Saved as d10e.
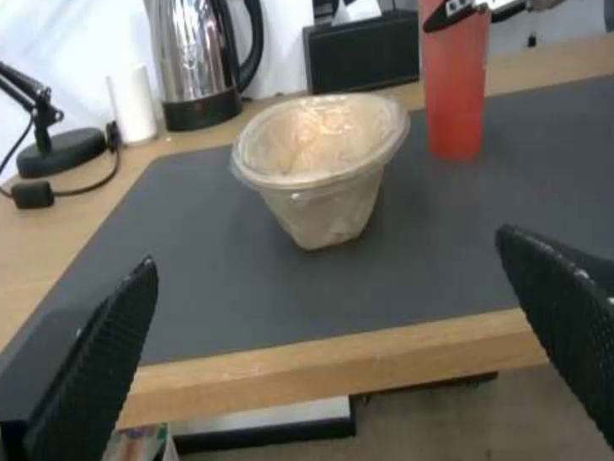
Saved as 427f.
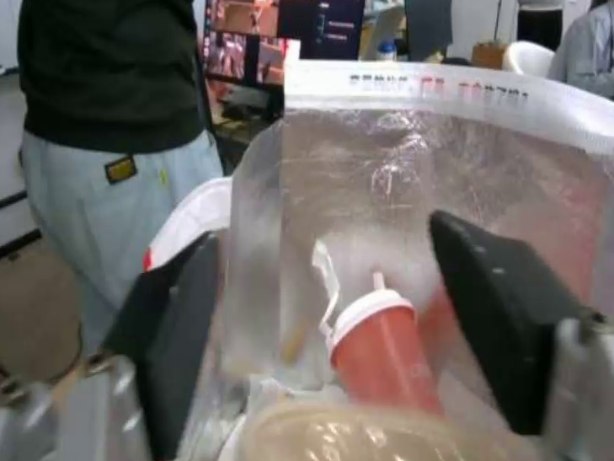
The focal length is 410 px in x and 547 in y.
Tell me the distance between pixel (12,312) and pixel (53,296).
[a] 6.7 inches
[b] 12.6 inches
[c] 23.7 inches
[a]
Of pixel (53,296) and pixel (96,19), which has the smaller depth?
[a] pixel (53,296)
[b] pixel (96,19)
[b]
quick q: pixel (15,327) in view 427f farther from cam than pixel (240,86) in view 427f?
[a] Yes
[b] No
[a]
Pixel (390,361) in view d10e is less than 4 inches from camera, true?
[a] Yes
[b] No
[b]
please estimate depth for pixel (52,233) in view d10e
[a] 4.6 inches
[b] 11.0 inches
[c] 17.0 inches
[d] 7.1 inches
[c]
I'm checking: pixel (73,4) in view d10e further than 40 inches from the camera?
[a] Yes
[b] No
[b]
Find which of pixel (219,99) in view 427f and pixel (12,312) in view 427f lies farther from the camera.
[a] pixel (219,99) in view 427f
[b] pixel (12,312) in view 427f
[b]
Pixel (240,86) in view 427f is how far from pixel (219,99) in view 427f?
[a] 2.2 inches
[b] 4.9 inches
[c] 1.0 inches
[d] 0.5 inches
[b]
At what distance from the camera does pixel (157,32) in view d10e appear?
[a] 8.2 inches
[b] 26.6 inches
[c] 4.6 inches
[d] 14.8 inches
[b]
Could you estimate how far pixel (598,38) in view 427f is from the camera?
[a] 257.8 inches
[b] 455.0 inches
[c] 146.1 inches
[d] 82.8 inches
[d]
